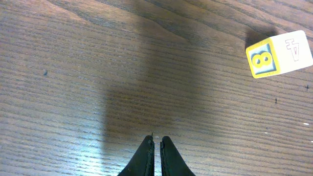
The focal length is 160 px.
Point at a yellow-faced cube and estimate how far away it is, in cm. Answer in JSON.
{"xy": [279, 54], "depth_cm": 11.9}
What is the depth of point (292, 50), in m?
0.121
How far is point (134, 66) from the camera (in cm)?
13.2
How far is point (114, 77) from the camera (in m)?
0.129
